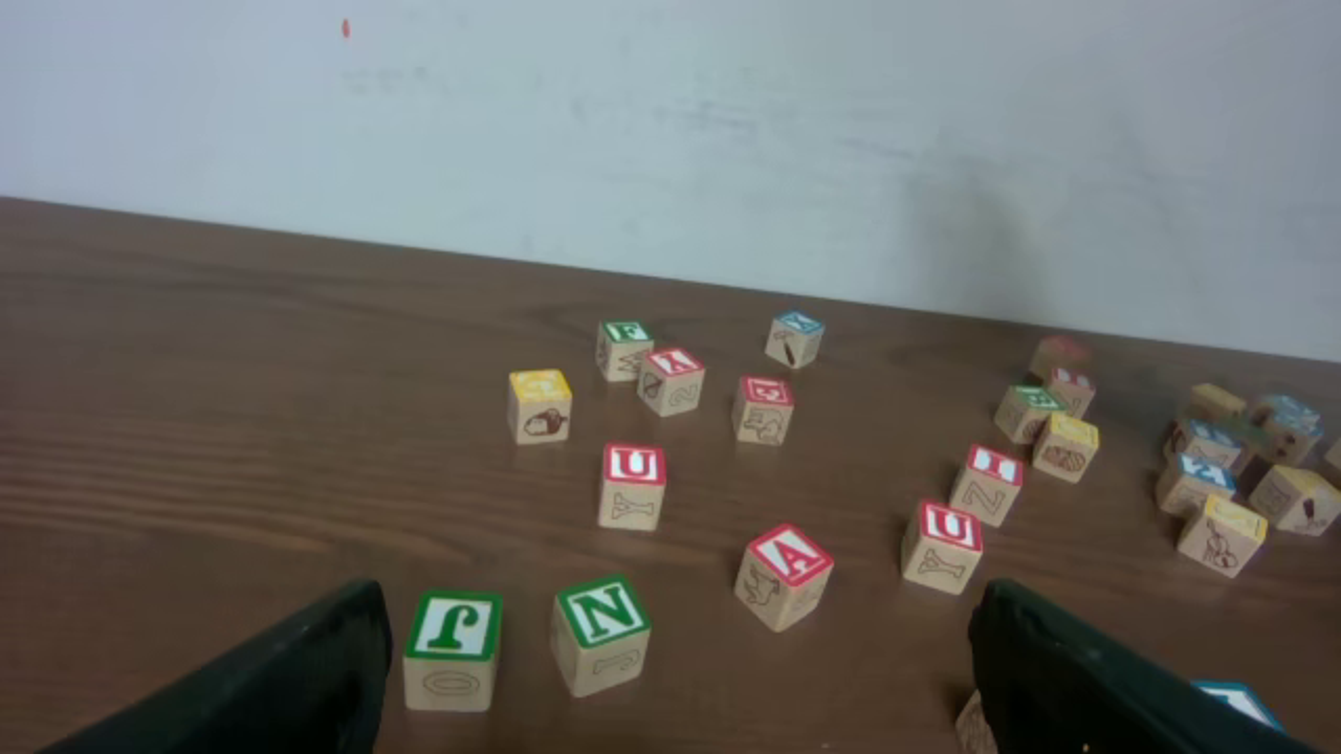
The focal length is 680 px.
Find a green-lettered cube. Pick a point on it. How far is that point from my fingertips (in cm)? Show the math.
Where the fingertips would meet: at (667, 619), depth: about 9.5 cm
Green-lettered cube: at (625, 344), depth: about 44.5 cm
Forward = object depth - fingertip depth = 44.5 - 9.5 = 35.0 cm
Right of the fingertips: about -3.1 cm
Down from the fingertips: about -5.6 cm
Distance = sqrt(forward^2 + right^2 + down^2) = sqrt(35.0^2 + (-3.1)^2 + (-5.6)^2) = 35.6 cm
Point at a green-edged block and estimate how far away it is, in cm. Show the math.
Pixel: (457, 616)
Edge pixels: (412, 623), (498, 628)
Apparent size = sqrt((498 - 412)^2 + (628 - 623)^2) = 86 px
Actual size: about 3.0 cm
Distance from the camera = focal length * actual size / apparent size = 680 * 3.0 / 86 = 23.7 cm
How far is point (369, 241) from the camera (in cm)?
58.9
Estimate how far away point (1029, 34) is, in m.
0.537
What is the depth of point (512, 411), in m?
0.386
